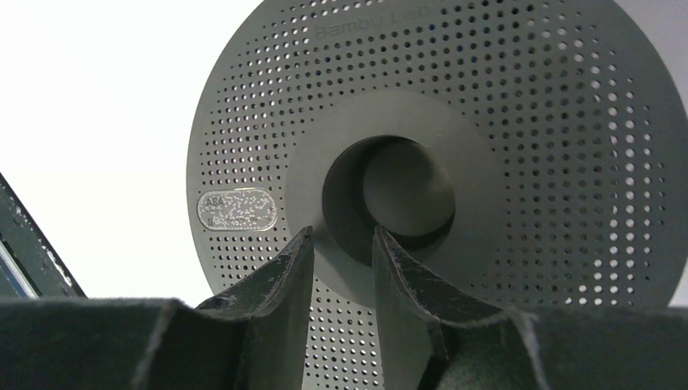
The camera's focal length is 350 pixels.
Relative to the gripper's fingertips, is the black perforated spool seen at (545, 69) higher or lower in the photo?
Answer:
higher
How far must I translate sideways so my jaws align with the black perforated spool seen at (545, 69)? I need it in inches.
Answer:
right: 2.7
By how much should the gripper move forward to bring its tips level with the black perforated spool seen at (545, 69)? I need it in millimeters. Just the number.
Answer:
24
